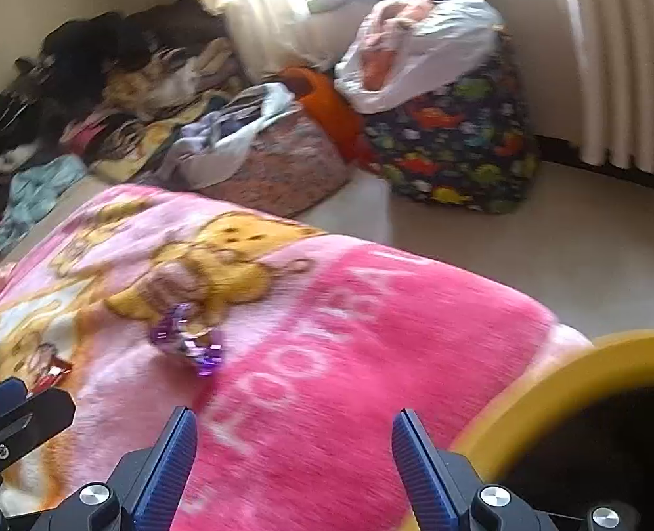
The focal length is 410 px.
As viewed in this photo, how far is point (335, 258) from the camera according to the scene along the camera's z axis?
0.336m

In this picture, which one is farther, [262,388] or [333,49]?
[333,49]

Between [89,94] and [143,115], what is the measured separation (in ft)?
0.873

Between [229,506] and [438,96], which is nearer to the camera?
[229,506]

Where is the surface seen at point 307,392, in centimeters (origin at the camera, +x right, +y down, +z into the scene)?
(-1.2, 7.8, 24.2)

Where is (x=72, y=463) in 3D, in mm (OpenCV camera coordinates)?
(-198, 150, 240)

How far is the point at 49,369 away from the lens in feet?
1.020

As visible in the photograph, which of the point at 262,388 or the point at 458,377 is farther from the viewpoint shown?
the point at 262,388

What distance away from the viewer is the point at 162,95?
1515 mm

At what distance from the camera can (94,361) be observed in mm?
328

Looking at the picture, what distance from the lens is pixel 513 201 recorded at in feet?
3.634

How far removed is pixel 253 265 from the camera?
35.5cm

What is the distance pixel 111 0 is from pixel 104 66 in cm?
106.5

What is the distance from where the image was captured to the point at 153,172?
1.514m

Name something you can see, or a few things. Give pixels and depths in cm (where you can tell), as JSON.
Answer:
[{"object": "purple wrapper", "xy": [190, 342], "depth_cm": 28.1}, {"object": "yellow-rimmed black bin", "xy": [646, 358]}]

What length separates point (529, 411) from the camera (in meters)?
0.156

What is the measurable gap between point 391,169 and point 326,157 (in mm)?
334

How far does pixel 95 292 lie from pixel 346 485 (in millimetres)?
399
